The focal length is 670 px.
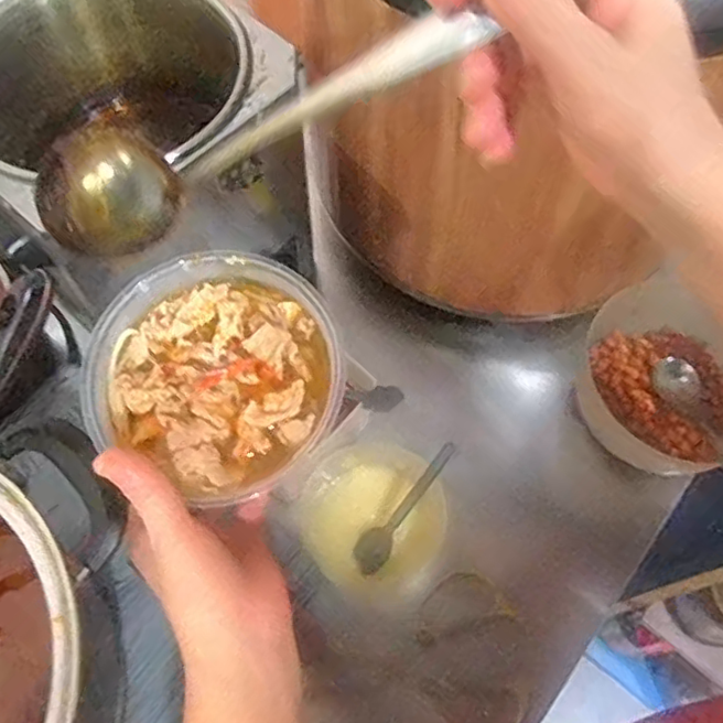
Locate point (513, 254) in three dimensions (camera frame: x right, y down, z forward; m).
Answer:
(0.118, -0.084, 0.527)

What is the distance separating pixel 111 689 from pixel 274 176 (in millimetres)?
432

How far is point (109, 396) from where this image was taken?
0.375m

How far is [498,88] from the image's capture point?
274 millimetres

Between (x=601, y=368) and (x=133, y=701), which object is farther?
(x=601, y=368)

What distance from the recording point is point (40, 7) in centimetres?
44.2

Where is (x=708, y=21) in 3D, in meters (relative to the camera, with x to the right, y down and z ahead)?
(0.190, -0.186, 0.370)

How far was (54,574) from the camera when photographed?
1.160ft

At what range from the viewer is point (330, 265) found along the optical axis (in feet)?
2.168

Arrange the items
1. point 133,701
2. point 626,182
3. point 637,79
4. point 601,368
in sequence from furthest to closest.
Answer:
point 601,368 → point 133,701 → point 626,182 → point 637,79

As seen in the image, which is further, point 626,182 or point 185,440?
point 185,440

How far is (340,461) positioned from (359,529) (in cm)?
5.7

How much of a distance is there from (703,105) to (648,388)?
0.376 m

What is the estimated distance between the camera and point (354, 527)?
54.5 centimetres

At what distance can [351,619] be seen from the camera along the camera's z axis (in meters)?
0.513

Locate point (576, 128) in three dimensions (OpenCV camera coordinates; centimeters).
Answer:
(8.3, -9.0, 26.0)

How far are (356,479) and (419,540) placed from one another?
0.231 feet

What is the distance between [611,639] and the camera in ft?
3.941

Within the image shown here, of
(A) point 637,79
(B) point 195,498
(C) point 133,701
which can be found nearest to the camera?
(A) point 637,79

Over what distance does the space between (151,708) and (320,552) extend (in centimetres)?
15.6

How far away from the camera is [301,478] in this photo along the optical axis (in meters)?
0.543

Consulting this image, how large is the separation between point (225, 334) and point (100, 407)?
0.260ft
